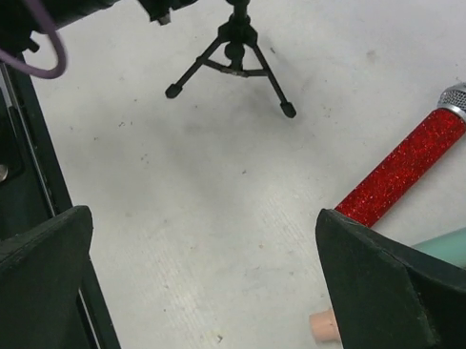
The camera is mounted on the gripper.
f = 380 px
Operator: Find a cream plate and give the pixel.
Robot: no cream plate visible
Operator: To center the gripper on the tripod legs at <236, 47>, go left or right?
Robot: right
